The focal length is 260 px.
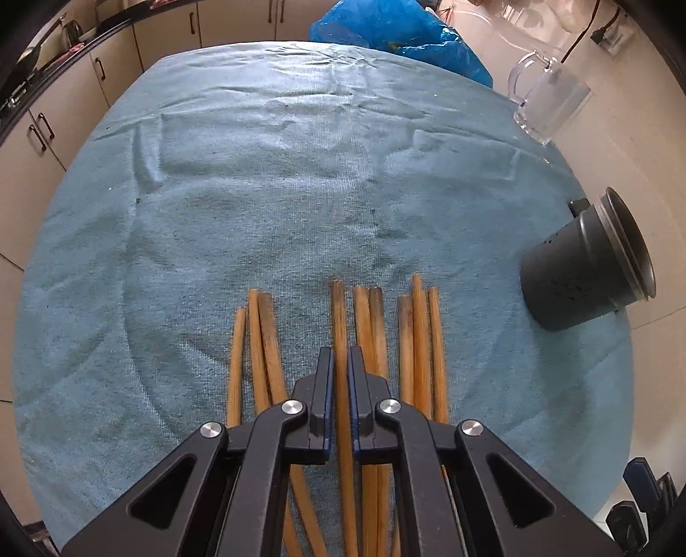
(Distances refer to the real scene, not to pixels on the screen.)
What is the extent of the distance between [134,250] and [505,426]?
268mm

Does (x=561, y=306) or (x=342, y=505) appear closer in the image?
(x=342, y=505)

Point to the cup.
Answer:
(588,274)

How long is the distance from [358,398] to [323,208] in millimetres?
118

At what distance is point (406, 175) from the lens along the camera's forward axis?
187 millimetres

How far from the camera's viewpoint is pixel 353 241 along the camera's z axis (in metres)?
0.157

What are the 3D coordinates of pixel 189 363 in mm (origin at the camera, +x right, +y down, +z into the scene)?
(-78, 39, 116)

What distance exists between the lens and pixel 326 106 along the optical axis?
0.205 metres

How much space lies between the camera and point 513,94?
26.9 cm

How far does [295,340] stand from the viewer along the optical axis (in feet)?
0.433

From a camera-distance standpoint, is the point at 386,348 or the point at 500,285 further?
the point at 500,285

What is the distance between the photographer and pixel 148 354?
112 mm

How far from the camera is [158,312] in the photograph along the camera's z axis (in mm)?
121

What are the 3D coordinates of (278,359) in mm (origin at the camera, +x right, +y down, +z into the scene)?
(-31, 36, 124)

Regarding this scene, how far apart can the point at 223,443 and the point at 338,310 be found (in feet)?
0.298

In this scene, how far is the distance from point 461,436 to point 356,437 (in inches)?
1.29

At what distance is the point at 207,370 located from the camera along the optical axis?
0.117 m
